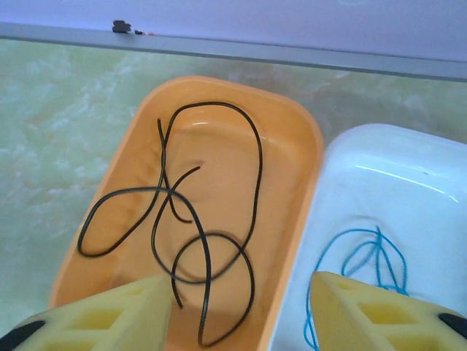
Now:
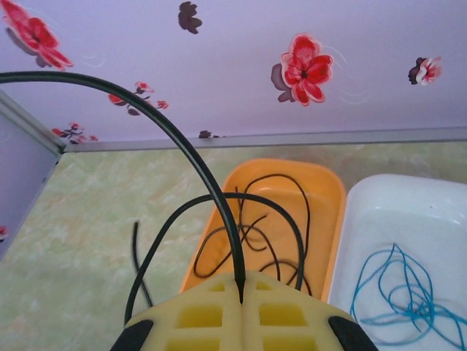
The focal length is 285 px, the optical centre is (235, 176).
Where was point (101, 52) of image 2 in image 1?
out of view
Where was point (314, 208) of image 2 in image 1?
[270, 159]
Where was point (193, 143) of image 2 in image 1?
[101, 39]
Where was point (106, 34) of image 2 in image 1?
out of view
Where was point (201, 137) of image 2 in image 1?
[115, 30]
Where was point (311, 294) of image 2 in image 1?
[254, 282]
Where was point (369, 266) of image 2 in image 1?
[335, 247]
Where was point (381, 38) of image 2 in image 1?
out of view
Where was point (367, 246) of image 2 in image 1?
[334, 218]
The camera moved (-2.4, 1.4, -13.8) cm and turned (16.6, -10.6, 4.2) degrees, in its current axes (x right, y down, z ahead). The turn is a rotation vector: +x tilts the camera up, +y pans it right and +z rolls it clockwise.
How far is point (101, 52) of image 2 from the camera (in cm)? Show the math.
In image 1: out of view, so can't triangulate
Depth by eye ~ 44.6 cm
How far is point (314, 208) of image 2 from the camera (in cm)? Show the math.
In image 1: (270, 159)
Lens distortion: small
With the camera's turn undone = (270, 159) rotated by (-16.6, 10.6, -4.2) degrees = (329, 239)
Shift in y = 239 - 208 = 31 px
Pixels from centre = 239 - 176 = 63 px
Depth = (focal length * move down - pixels from centre * move ahead) / shift = (285 * 1.4 - 63 * (-13.8)) / 31 = (399 - (-869.4)) / 31 = 1268.4 / 31 = 40.9 cm
